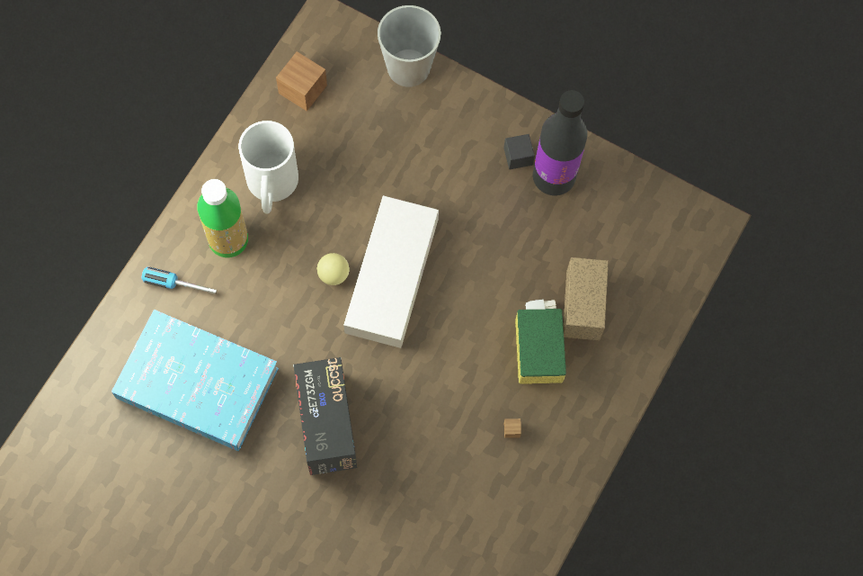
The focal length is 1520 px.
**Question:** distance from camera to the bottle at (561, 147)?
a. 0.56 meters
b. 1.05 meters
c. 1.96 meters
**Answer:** c

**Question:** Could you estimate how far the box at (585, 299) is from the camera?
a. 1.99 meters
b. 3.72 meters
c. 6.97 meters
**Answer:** a

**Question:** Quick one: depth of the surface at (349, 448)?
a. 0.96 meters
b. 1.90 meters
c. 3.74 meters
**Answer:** b

